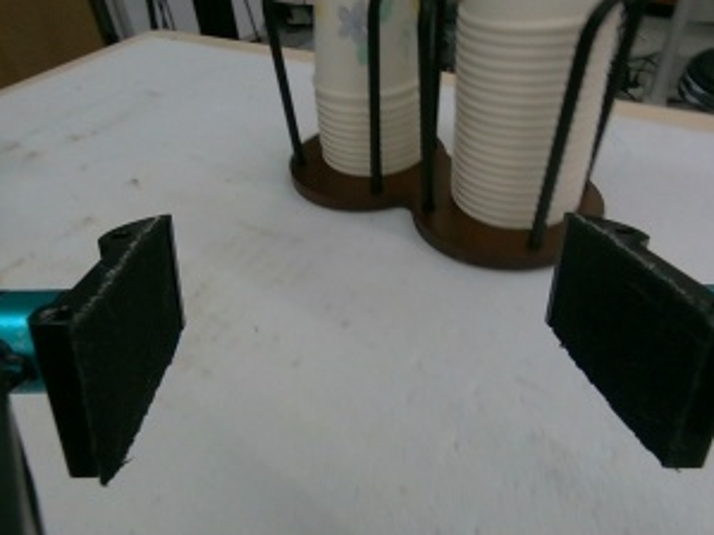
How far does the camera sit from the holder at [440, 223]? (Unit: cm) about 29.3 centimeters
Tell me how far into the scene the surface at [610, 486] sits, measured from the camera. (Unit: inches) about 7.4 inches
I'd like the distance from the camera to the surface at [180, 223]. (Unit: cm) about 33.3 centimeters
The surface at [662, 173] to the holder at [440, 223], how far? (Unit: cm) about 15.2 centimeters
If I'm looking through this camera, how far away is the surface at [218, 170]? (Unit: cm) about 38.1 centimeters
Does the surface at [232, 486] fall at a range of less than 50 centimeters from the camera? yes
